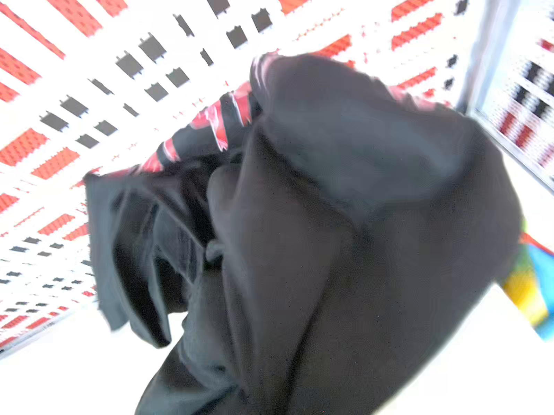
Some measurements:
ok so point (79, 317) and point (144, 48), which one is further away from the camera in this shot point (79, 317)
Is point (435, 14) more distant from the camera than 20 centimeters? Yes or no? yes
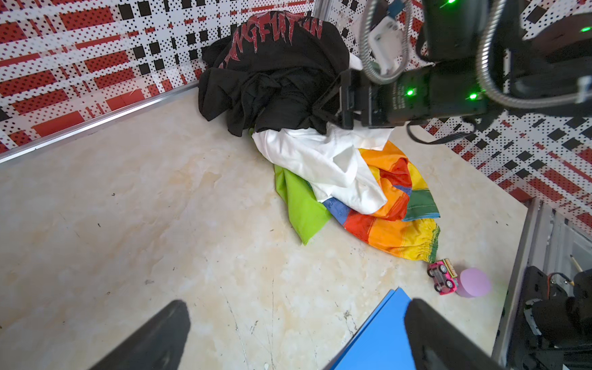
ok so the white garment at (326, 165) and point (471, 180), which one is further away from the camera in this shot point (471, 180)
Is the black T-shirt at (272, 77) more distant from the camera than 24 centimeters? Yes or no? yes
